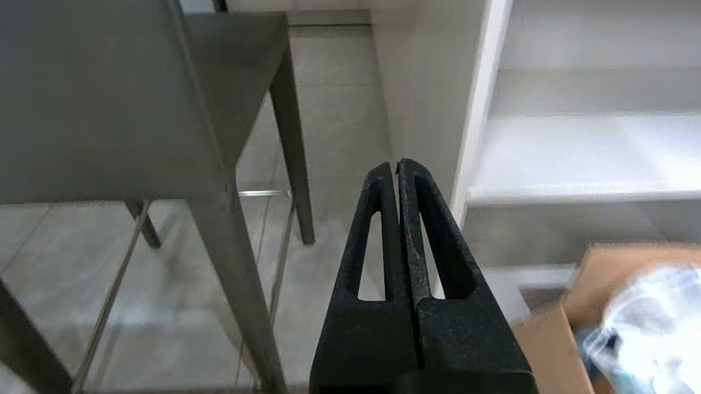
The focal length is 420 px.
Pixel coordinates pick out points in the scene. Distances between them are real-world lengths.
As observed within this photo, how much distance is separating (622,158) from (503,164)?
0.161 m

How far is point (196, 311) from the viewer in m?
0.912

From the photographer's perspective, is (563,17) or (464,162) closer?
(464,162)

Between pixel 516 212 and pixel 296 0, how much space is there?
161.1cm

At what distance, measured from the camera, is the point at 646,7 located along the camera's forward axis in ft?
2.171

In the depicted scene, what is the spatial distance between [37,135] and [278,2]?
1912mm

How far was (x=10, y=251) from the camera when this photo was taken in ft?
3.440

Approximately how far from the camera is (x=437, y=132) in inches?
22.36

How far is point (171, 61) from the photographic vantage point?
0.992ft

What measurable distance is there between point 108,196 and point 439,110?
387mm

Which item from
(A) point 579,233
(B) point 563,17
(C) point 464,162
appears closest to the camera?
(C) point 464,162

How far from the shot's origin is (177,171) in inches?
14.61

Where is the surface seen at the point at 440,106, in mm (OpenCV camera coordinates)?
(118, -118, 543)

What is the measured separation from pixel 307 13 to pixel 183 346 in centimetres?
171.6

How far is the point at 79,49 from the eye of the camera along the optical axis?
292 mm

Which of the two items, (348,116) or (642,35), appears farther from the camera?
(348,116)

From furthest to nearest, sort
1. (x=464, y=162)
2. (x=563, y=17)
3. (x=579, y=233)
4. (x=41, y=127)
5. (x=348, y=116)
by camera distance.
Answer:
(x=348, y=116), (x=579, y=233), (x=563, y=17), (x=464, y=162), (x=41, y=127)

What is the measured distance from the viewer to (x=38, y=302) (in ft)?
3.083

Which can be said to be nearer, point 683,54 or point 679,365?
point 679,365

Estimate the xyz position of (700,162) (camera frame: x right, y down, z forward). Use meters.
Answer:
(0.455, -0.044, 0.524)

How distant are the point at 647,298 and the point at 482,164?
0.292m

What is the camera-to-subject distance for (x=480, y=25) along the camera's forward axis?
0.366m

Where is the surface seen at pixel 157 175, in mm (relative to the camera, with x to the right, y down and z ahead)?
(-168, -19, 373)
